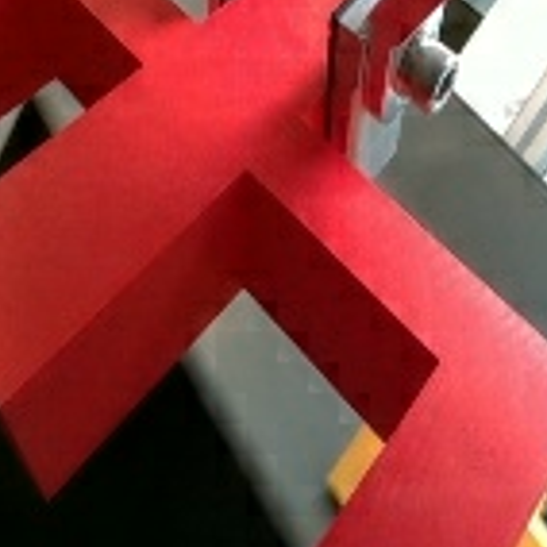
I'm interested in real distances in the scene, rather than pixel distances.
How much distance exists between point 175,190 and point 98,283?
0.72 inches

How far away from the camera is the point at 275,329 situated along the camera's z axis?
0.32 m

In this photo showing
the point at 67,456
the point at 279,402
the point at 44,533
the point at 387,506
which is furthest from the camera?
the point at 279,402

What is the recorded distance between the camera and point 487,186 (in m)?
0.53

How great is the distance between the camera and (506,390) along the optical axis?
9.1cm

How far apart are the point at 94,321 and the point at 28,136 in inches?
3.52

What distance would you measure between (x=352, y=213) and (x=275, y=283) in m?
0.02

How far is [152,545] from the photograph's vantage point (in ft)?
0.45

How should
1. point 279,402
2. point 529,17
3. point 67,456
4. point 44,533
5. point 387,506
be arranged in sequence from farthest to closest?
point 529,17
point 279,402
point 44,533
point 67,456
point 387,506

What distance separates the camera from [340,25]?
0.351 ft

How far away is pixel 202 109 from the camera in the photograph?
0.11 meters

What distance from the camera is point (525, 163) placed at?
1.711 ft

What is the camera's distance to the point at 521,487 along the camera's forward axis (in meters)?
0.09

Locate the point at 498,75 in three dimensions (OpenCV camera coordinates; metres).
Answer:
(0.240, -0.159, 0.635)

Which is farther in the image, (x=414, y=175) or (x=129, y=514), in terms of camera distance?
(x=414, y=175)

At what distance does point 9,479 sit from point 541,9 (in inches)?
25.34

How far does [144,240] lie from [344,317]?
3.6 cm

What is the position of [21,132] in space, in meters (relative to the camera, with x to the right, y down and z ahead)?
(-0.071, -0.030, 0.167)

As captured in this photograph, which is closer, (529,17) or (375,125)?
(375,125)

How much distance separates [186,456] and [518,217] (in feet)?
1.45

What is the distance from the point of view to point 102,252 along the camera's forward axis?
0.10m

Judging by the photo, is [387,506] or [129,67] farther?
[129,67]

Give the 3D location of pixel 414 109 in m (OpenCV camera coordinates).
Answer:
(0.133, -0.117, 0.565)
